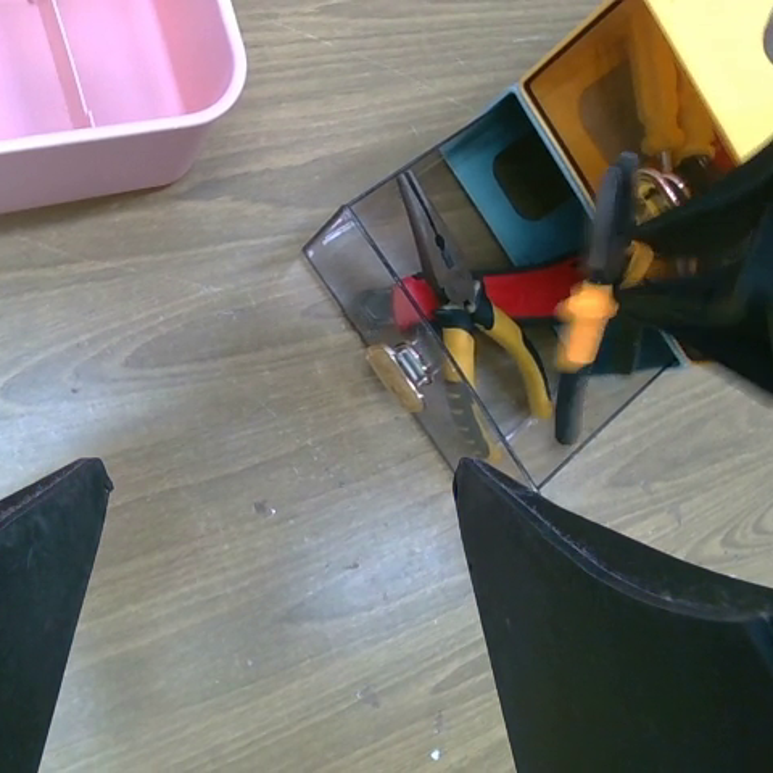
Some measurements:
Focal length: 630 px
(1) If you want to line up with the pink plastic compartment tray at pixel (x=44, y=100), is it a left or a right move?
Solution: I'm going with left.
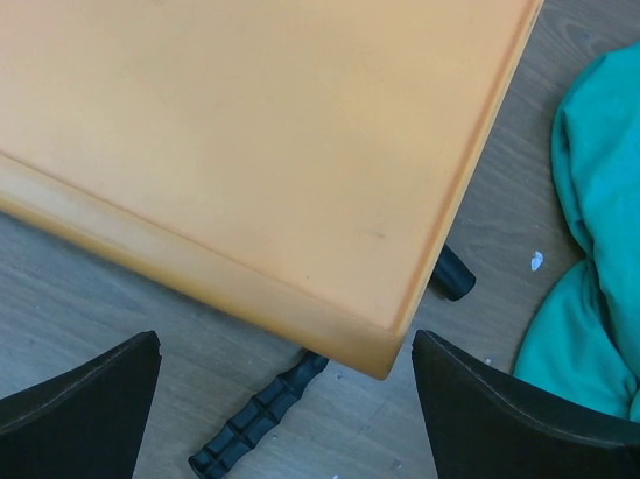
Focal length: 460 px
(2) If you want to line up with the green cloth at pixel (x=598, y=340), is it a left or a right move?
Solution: I'm going with right.
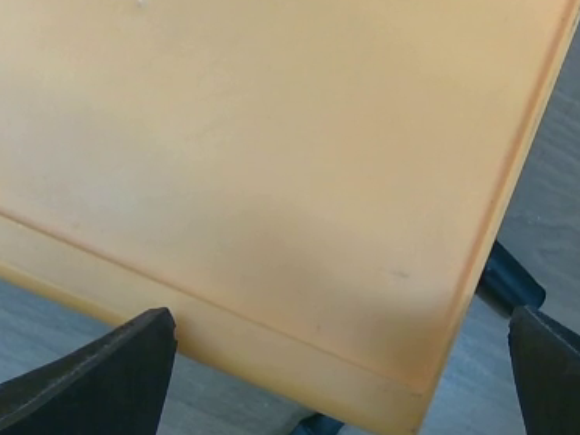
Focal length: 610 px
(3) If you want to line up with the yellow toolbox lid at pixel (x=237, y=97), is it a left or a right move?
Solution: I'm going with left.
